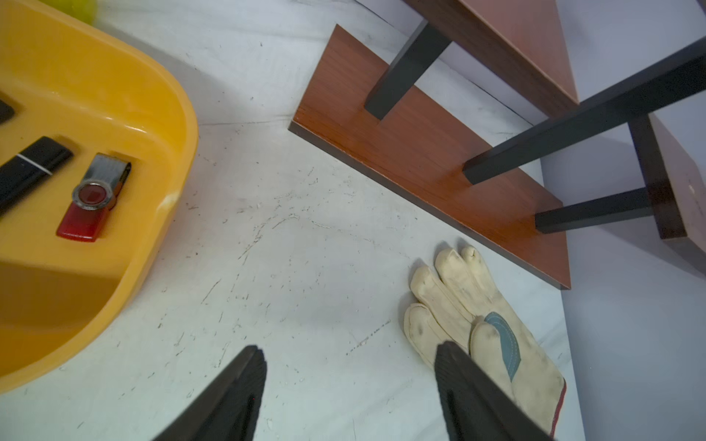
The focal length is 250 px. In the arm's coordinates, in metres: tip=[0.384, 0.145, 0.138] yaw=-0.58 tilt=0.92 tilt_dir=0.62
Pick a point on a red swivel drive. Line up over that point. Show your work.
Red swivel drive: at (91, 198)
Going straight down, the gripper lands at: (283, 337)
Gap right in the picture ≈ -0.134 m
Gap up in the picture ≈ 0.077 m
Picture right, in the arm's axes = (cos(yaw), sin(yaw)) = (cos(-0.58), sin(-0.58)) = (0.836, -0.548)
Picture up, in the arm's axes = (-sin(yaw), cos(yaw)) = (0.548, 0.836)
Move = gap right × picture right + gap up × picture up = -0.134 × (0.836, -0.548) + 0.077 × (0.548, 0.836) = (-0.070, 0.138) m
Goal = tip + move = (0.384, 0.145) + (-0.070, 0.138) = (0.314, 0.283) m
Distance to move = √((-0.070)² + 0.138²) = 0.155 m
Lined up to begin with (within 0.02 m)? 0.155 ≥ 0.02, so no
